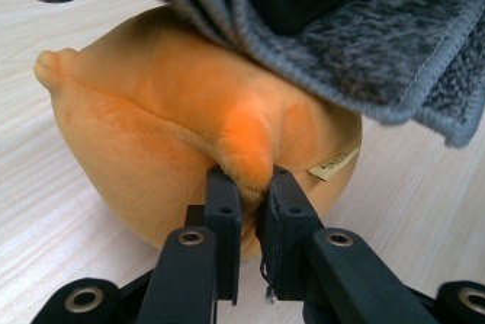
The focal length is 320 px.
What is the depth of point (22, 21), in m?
0.290
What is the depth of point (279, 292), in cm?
7.9
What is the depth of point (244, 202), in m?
0.091
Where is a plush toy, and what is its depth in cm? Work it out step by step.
Location: (170, 108)
Endpoints: (130, 228), (231, 52)
Span in the image = √((231 − 130)² + (228 − 52)²) = 203 px
True span ≈ 7.3 cm
Depth = focal length × true span / span in the image = 320 × 7.3 / 203 = 11.5 cm
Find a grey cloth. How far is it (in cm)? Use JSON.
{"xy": [400, 58], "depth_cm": 9.1}
